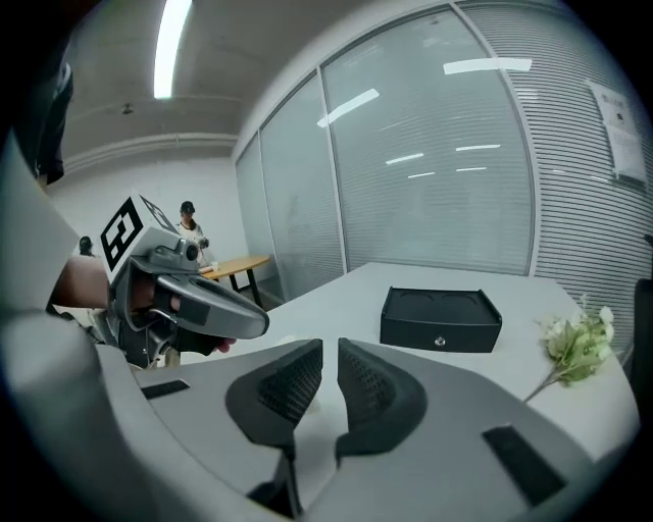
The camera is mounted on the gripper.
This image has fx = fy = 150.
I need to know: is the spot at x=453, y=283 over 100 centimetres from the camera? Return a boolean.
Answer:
false
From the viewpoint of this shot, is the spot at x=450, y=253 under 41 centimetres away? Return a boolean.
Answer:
false
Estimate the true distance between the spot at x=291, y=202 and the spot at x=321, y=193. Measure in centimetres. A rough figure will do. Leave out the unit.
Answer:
44
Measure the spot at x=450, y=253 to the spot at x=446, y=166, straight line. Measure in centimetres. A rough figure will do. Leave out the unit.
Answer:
45
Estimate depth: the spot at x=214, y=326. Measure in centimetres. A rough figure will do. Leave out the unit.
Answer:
10
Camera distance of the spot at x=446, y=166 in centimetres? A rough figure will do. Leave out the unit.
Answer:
60
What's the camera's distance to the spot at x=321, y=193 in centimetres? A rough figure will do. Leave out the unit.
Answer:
117
